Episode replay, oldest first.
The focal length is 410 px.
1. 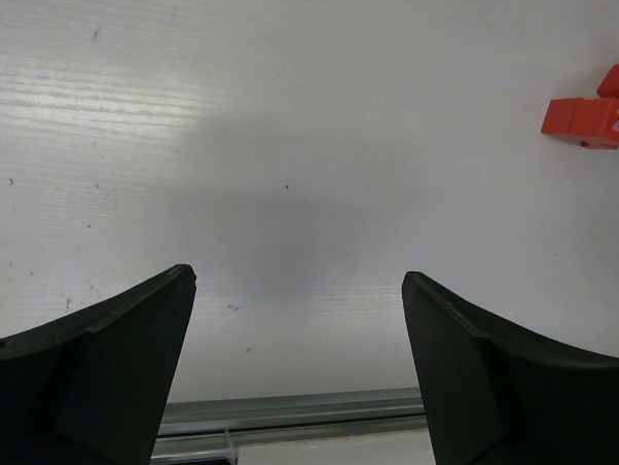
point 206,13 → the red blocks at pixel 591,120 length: 29.9 cm.
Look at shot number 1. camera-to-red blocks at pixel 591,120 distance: 31.2 cm.
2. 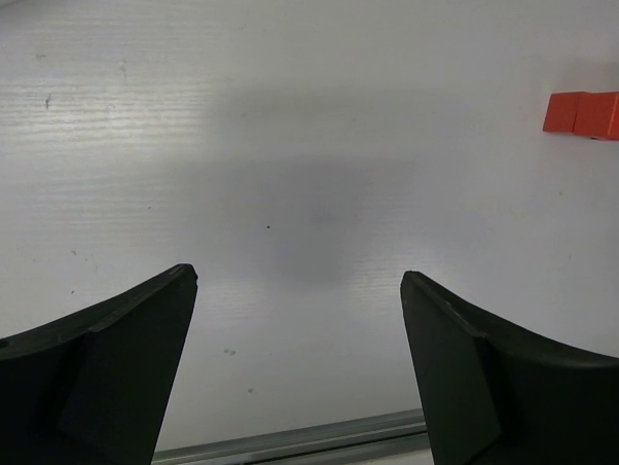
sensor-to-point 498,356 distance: 7.2 cm.
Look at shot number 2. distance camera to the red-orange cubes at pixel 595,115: 27.8 cm.
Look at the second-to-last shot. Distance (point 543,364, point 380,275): 28.5 cm.
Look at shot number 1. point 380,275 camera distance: 34.5 cm.
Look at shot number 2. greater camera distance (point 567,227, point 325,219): Point 567,227.
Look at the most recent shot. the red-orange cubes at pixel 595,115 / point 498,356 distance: 28.5 cm.
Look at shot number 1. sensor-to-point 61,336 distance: 8.1 cm.
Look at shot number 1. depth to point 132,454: 10.2 cm.
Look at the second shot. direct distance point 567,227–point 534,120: 10.3 cm.
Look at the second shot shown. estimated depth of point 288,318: 31.7 cm.
